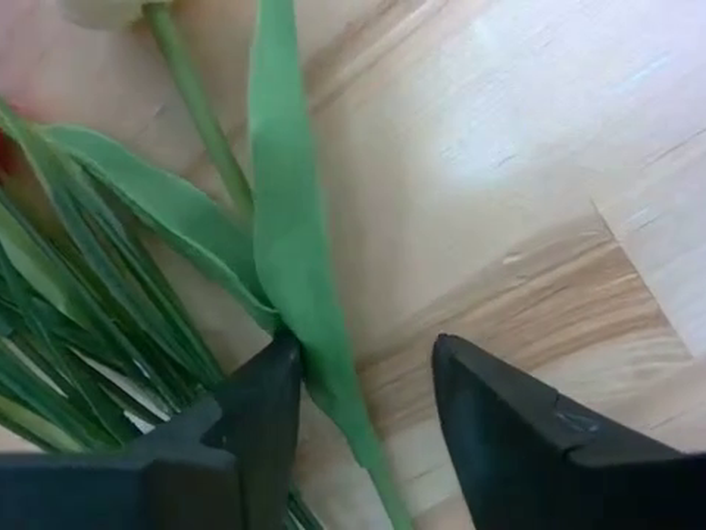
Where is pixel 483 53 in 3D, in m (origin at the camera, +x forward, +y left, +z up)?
(0.095, -0.025, 0.042)

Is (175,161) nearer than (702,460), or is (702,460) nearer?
(702,460)

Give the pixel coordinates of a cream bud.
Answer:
(116, 13)

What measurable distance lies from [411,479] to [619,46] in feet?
0.34

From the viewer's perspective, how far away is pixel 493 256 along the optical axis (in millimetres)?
104

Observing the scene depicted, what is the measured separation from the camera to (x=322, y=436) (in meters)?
0.12

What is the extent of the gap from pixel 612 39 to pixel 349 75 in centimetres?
5.1

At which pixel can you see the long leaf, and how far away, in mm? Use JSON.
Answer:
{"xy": [318, 361], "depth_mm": 103}

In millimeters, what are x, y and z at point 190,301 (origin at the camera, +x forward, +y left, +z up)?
(107, 37, -8)

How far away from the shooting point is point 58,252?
9.7cm

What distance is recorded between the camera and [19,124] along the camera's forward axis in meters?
0.09

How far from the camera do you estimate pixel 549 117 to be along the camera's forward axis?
9.7 cm

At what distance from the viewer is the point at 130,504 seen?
3.5 cm

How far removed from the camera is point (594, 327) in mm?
106

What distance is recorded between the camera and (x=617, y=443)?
6.1 centimetres

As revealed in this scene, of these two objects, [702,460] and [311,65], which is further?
[311,65]

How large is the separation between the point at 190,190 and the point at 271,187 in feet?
0.06

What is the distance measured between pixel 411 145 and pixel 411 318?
0.04m
